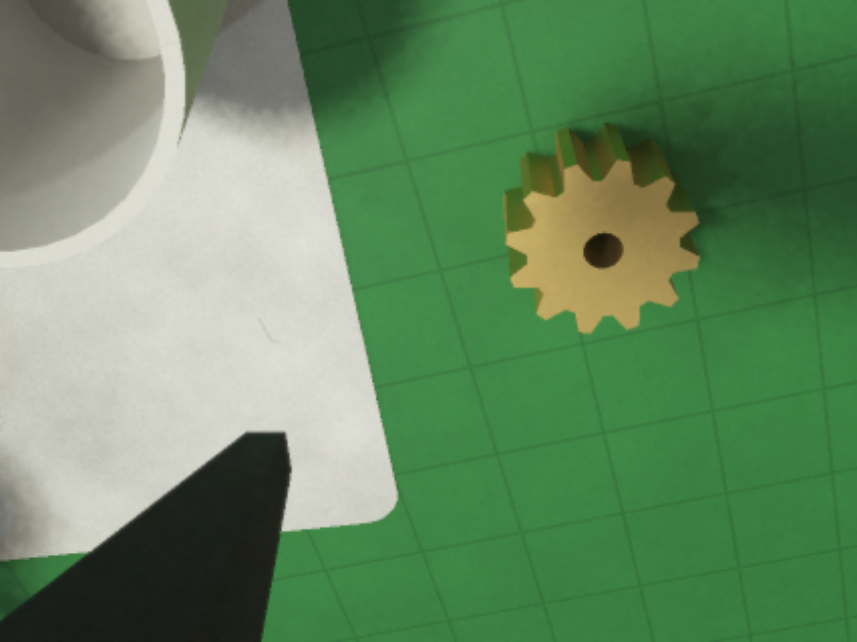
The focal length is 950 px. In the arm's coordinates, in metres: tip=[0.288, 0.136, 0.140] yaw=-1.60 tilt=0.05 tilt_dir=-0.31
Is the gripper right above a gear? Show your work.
Gear: pixel (588, 210)
Going straight down, the gripper lands at: (530, 107)
Error right in the picture ≈ 0.011 m
Error up in the picture ≈ -0.016 m
Picture right, in the arm's axes = (cos(yaw), sin(yaw)) = (cos(-1.60), sin(-1.60)) = (-0.029, -1.000)
Picture up, in the arm's axes = (-sin(yaw), cos(yaw)) = (1.000, -0.029)
Move = error right × picture right + error up × picture up = 0.011 × (-0.029, -1.000) + (-0.016) × (1.000, -0.029) = (-0.016, -0.011) m
Target = tip + move = (0.288, 0.136) + (-0.016, -0.011) = (0.272, 0.125) m
Length of the move = √((-0.016)² + (-0.011)²) = 0.019 m
Lined up (within 0.02 m)? 0.019 < 0.02, so yes
